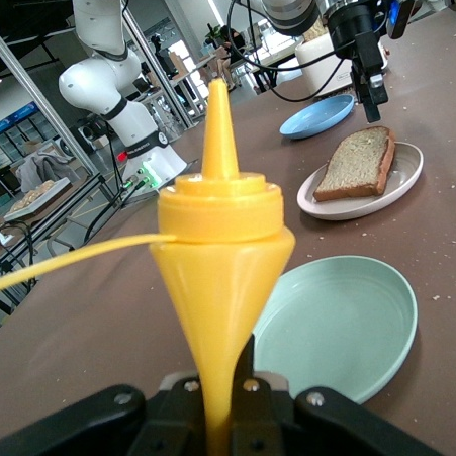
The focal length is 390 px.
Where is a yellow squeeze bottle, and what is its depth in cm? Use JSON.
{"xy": [226, 259], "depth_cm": 10.7}
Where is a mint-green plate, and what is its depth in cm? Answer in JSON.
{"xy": [336, 327], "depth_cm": 39.6}
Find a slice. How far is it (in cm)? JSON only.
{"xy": [359, 167], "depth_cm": 60.9}
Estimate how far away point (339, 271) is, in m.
0.448
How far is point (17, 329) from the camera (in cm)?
78.2
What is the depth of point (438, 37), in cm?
115.0
